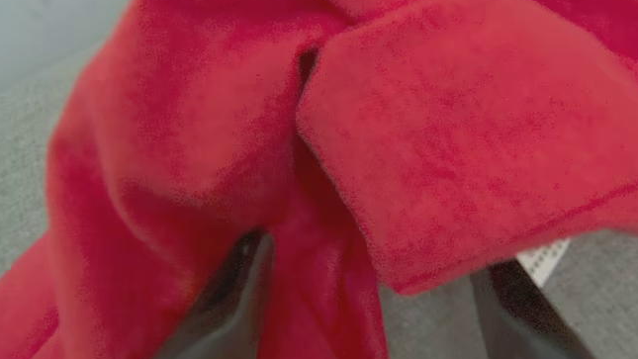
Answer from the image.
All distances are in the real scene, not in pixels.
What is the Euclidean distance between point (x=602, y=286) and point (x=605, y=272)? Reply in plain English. The distance separating point (x=602, y=286) and point (x=605, y=272) is roughly 0.4 cm.
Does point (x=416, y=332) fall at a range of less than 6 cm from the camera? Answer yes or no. No
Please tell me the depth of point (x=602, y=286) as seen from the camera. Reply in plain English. The estimated depth of point (x=602, y=286) from the camera is 11.1 cm.
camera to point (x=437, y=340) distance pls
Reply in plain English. From the look of it, point (x=437, y=340) is 11.4 cm from the camera.
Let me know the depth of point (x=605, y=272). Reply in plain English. From the lens, point (x=605, y=272) is about 11.2 cm away.
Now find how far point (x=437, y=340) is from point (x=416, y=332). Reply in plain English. From point (x=416, y=332) to point (x=437, y=340) it is 0.5 cm.
